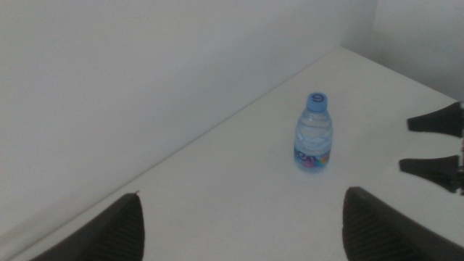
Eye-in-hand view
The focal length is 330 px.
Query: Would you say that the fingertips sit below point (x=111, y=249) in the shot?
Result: no
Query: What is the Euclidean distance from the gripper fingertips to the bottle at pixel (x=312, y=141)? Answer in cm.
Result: 44.9 cm
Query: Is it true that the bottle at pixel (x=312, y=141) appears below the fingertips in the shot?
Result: no
